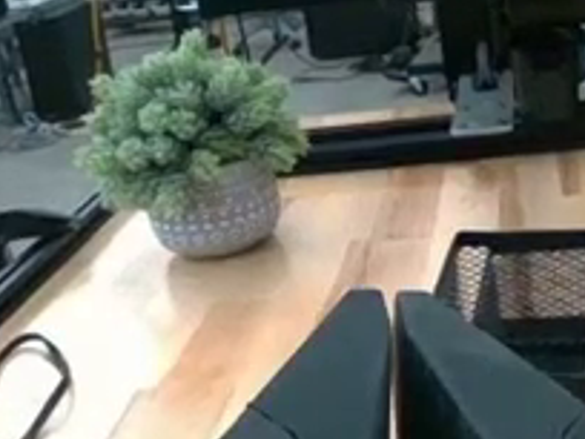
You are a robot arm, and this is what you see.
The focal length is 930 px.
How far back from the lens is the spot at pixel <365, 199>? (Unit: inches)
Approx. 29.1 in.
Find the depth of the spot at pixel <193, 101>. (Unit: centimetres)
Approx. 62.3 cm.
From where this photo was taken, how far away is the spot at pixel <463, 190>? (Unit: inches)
Approx. 28.5 in.
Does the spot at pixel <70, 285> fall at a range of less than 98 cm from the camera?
Yep.
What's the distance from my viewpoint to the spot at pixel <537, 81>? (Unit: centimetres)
Approx. 73.4 cm.
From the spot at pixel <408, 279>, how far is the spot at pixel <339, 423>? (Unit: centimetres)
Approx. 52.5 cm.
